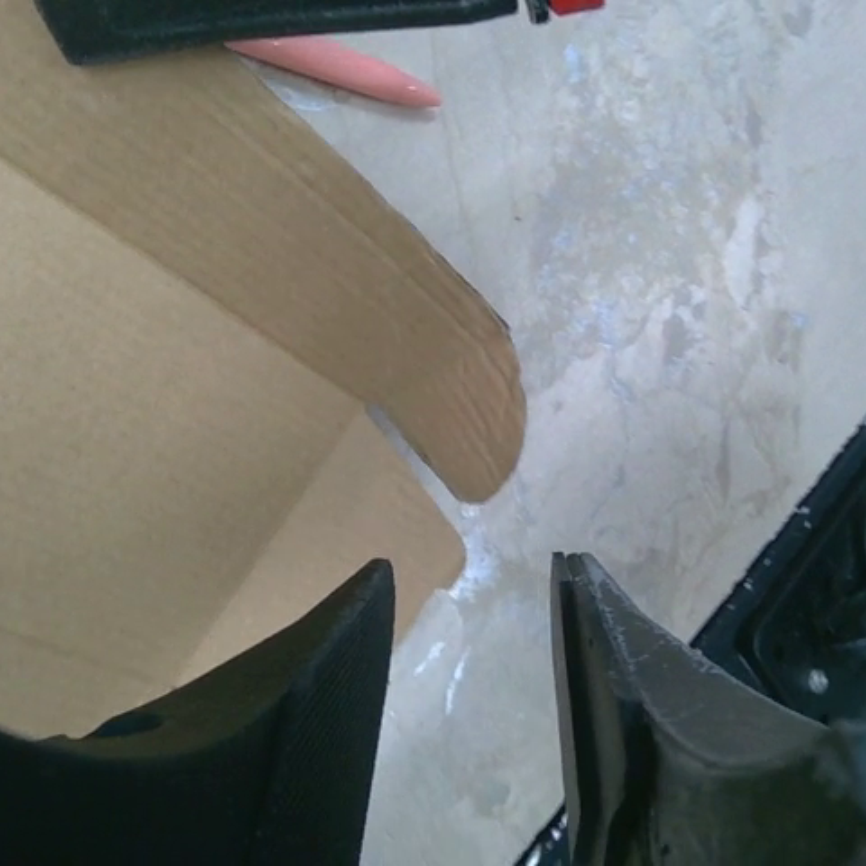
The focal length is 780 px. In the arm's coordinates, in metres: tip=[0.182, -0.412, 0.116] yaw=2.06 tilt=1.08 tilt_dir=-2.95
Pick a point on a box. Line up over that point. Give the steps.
Box: pixel (94, 298)
Where the gripper would land: (329, 564)
Error right in the picture ≈ -0.070 m
Error up in the picture ≈ 0.056 m
Picture right, in the arm's axes = (cos(yaw), sin(yaw)) = (cos(2.06), sin(2.06)) = (-0.470, 0.883)
Picture up, in the arm's axes = (-sin(yaw), cos(yaw)) = (-0.883, -0.470)
Move = error right × picture right + error up × picture up = -0.070 × (-0.470, 0.883) + 0.056 × (-0.883, -0.470) = (-0.017, -0.088) m
Target = tip + move = (0.182, -0.412) + (-0.017, -0.088) = (0.165, -0.500) m
Length of the move = √((-0.017)² + (-0.088)²) = 0.090 m
Already lined up (within 0.02 m)? 0.090 ≥ 0.02, so no
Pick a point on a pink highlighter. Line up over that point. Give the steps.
Pink highlighter: pixel (370, 82)
Where the gripper would land: (329, 564)
Error right in the picture ≈ 0.001 m
Error up in the picture ≈ 0.153 m
Picture right, in the arm's axes = (cos(yaw), sin(yaw)) = (cos(2.06), sin(2.06)) = (-0.470, 0.883)
Picture up, in the arm's axes = (-sin(yaw), cos(yaw)) = (-0.883, -0.470)
Move = error right × picture right + error up × picture up = 0.001 × (-0.470, 0.883) + 0.153 × (-0.883, -0.470) = (-0.136, -0.071) m
Target = tip + move = (0.182, -0.412) + (-0.136, -0.071) = (0.046, -0.483) m
Length of the move = √((-0.136)² + (-0.071)²) = 0.153 m
Already lined up (within 0.02 m)? 0.153 ≥ 0.02, so no
